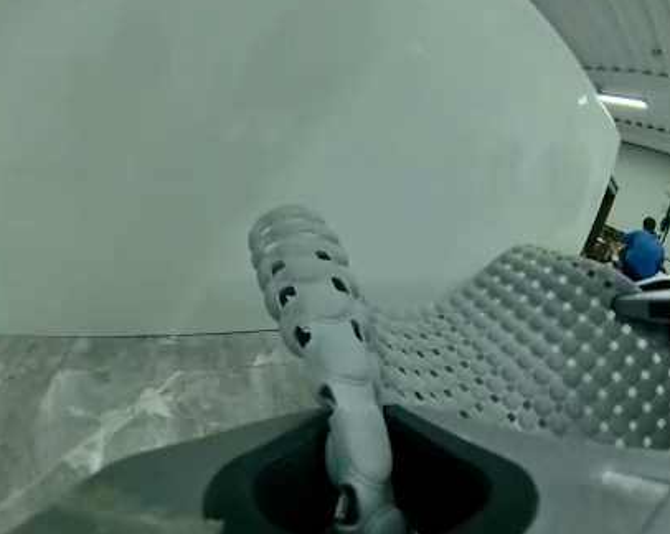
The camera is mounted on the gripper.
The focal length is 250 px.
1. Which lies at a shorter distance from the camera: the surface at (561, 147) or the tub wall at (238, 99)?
the tub wall at (238, 99)
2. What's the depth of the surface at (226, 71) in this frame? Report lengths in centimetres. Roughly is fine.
18 centimetres
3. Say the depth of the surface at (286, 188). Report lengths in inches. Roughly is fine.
10 inches
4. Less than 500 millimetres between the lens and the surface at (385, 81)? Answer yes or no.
yes
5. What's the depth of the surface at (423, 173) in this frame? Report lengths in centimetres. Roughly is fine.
28 centimetres
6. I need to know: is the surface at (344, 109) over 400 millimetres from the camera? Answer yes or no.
no
